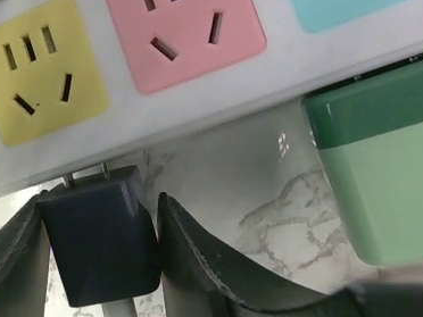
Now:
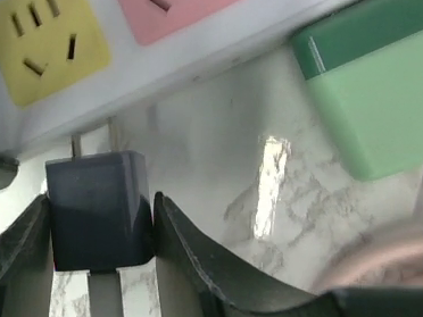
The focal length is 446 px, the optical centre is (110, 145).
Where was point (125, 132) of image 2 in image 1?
hidden
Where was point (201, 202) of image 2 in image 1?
[218, 205]
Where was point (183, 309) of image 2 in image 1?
on the gripper
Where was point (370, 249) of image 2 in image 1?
hidden
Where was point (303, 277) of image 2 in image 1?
hidden
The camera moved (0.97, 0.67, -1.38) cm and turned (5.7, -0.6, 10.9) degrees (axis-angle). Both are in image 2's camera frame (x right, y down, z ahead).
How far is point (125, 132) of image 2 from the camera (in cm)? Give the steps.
In image 1: hidden, so can't triangulate
Depth by eye ≈ 16.6 cm
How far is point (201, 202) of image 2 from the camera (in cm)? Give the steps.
In image 1: (218, 205)
Lens distortion: small
Corrected for the turn = (218, 205) rotated by (-5.7, 0.6, -10.9) degrees = (239, 228)
Parallax in x = 239 - 201 = 38 px
Pixels from centre = 239 - 110 = 129 px
Depth = (focal length × move right - pixels from centre × move ahead) / parallax = (446 × 0.97 - 129 × (-1.38)) / 38 = (432.62 - (-178.02)) / 38 = 610.64 / 38 = 16.1 cm
